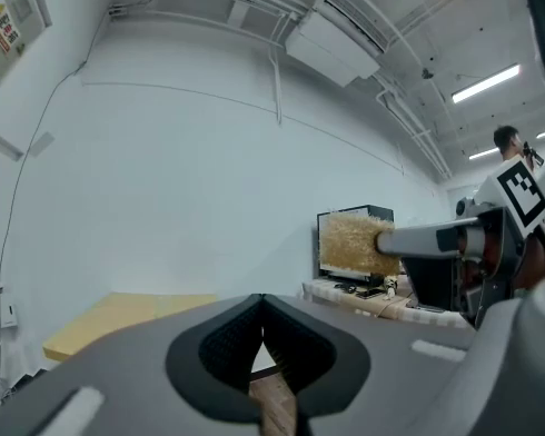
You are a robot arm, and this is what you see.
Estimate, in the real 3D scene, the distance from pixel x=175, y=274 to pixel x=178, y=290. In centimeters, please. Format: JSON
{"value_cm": 10.2}
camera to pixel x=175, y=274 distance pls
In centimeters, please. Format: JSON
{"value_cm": 85.6}
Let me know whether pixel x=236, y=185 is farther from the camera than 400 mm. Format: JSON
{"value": true}
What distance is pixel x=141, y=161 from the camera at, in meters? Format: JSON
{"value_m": 0.821}
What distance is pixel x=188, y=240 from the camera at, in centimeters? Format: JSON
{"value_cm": 91.6}
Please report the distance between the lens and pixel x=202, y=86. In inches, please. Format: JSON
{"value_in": 41.6}
